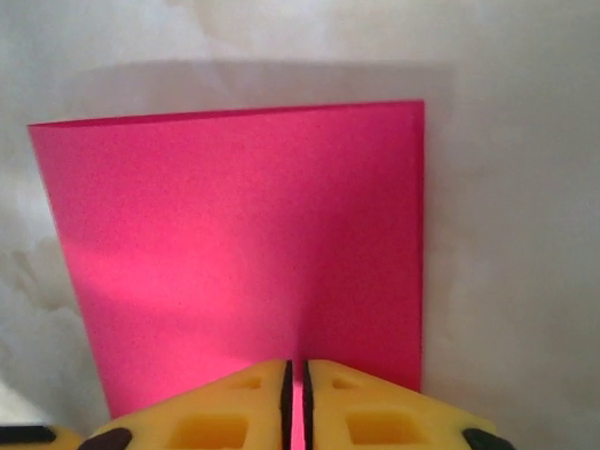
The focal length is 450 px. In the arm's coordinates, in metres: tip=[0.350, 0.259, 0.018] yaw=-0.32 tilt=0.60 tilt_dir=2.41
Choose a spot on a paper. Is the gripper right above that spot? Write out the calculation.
Paper: pixel (239, 242)
Spot straight below the gripper: (313, 366)
Error right in the image ~ -0.015 m
Error up in the image ~ 0.028 m
Image right, in the arm's axes = (cos(yaw), sin(yaw)) = (cos(-0.32), sin(-0.32)) = (0.949, -0.315)
Image up, in the arm's axes = (-sin(yaw), cos(yaw)) = (0.315, 0.949)
Move = error right * image right + error up * image up = -0.015 * (0.949, -0.315) + 0.028 * (0.315, 0.949) = (-0.005, 0.031) m
Target = tip + move = (0.350, 0.259) + (-0.005, 0.031) = (0.345, 0.290) m
Distance to move = sqrt((-0.005)**2 + 0.031**2) = 0.031 m
Lined up (within 0.02 m)? 0.031 >= 0.02, so no
